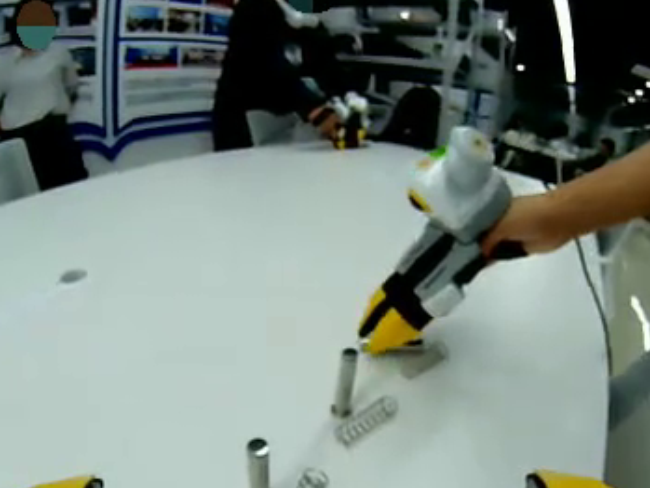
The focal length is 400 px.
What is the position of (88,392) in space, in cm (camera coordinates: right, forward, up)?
(-19.4, 26.4, -11.6)

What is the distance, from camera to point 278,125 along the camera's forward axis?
152.5 centimetres

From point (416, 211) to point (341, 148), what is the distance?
804 millimetres

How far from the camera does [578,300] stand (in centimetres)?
49.5

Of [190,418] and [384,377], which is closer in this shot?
[190,418]

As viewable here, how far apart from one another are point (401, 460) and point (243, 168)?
3.092ft

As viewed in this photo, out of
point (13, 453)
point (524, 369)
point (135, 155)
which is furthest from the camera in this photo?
point (135, 155)

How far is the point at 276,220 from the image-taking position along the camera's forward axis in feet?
2.20

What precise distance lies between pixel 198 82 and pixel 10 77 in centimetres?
131.4

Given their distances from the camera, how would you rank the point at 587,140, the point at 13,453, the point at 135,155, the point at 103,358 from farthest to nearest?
1. the point at 587,140
2. the point at 135,155
3. the point at 103,358
4. the point at 13,453

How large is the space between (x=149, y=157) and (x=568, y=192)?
2.49m

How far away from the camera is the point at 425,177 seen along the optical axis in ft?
0.98

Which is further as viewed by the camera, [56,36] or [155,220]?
[56,36]

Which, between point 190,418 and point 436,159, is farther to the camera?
point 436,159

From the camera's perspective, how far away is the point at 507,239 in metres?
0.30

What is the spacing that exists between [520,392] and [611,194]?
0.631 feet

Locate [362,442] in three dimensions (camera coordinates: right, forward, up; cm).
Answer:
(2.8, 25.4, -14.0)

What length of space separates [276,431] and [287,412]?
2.0cm

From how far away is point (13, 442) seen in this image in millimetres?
198

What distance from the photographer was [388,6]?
8.866ft

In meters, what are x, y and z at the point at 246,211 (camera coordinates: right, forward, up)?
(-0.141, 0.707, 0.061)

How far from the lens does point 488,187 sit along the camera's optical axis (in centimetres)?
28.6

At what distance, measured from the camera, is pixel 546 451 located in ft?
0.80
